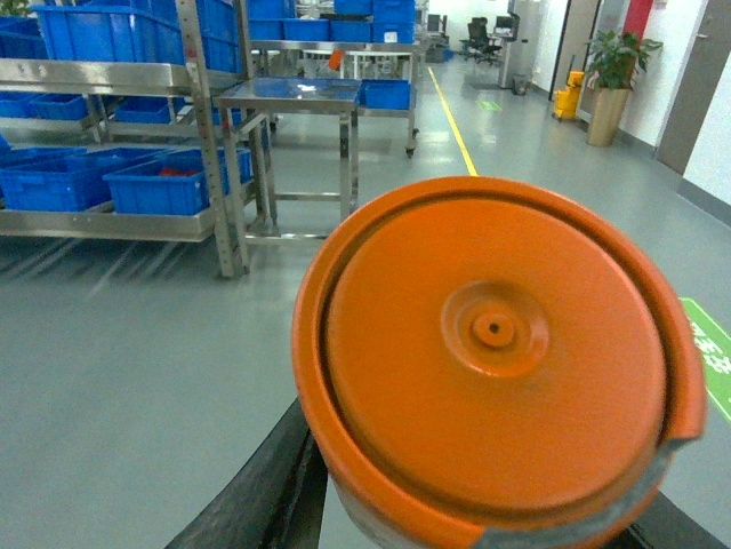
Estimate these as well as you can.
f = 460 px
What depth does the camera see the round orange cap at pixel <490, 342> at?

65 mm

What depth does the camera see the spot at pixel <328, 366> at?

66 mm

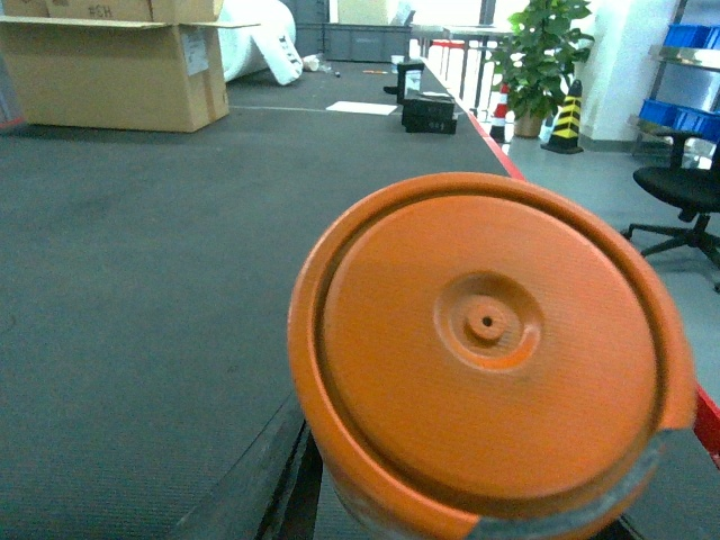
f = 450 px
What depth does the camera see the spot at pixel <248, 215> at?

725 mm

What depth does the camera see the round orange cap at pixel <484, 350> at?

64 mm

